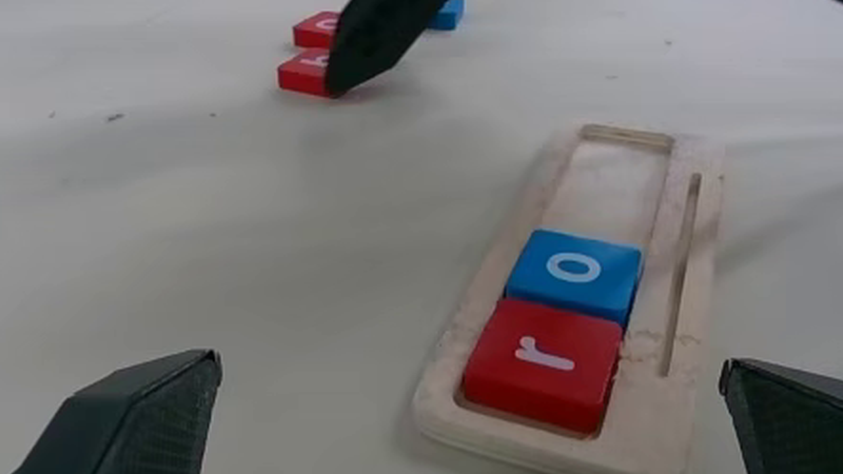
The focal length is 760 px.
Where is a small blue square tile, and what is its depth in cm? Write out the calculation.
Position in the image: (569, 273)
Edges: (518, 260), (637, 288)
Size in pixels = √((637 - 518)² + (288 - 260)²) = 122 px
Actual size ≈ 2.9 cm
Depth = focal length × actual size / size in pixels = 760 × 2.9 / 122 = 18.1 cm
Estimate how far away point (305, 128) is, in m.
0.273
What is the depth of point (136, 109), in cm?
29.1
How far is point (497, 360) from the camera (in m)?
0.158
